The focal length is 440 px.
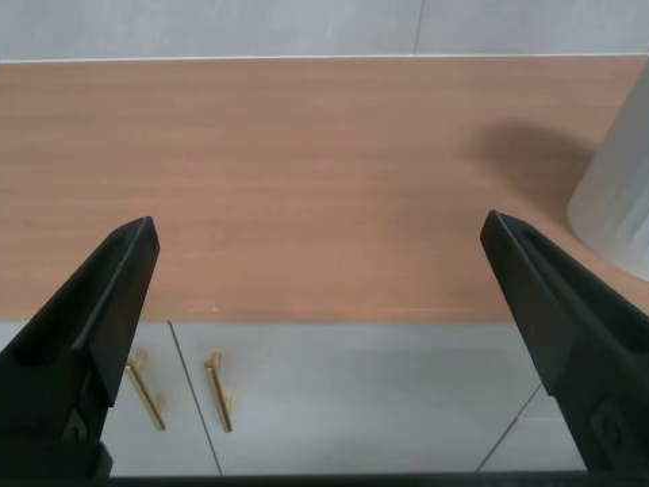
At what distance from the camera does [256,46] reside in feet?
2.659

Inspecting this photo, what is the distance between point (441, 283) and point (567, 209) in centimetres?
19.9

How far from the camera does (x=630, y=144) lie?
1.286 feet

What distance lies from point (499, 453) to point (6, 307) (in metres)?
0.666

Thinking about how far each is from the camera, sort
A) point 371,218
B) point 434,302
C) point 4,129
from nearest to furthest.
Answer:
point 434,302 < point 371,218 < point 4,129

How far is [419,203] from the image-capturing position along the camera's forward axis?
49.8cm

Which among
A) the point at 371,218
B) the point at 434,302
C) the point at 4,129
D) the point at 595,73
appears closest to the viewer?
the point at 434,302

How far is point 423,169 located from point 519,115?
23.3cm

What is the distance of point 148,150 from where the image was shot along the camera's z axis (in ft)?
1.839

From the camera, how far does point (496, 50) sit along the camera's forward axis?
846 millimetres

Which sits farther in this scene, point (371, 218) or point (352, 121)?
point (352, 121)

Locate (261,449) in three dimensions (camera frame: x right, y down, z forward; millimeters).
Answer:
(-91, 297, 624)

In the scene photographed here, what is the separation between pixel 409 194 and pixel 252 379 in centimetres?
27.0

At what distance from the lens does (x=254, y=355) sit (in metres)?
0.432

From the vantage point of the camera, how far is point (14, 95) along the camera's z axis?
684 mm

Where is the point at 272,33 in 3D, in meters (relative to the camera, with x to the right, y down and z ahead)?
(-0.096, -0.382, 0.795)

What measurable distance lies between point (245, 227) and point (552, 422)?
0.472m

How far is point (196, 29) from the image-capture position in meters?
0.778

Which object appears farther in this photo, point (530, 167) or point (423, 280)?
point (530, 167)

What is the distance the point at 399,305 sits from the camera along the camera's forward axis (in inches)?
15.18

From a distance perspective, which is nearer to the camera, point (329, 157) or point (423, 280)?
point (423, 280)

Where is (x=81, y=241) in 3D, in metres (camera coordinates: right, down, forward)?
(-0.246, -0.002, 0.426)

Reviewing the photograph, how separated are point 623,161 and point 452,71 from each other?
0.477 metres
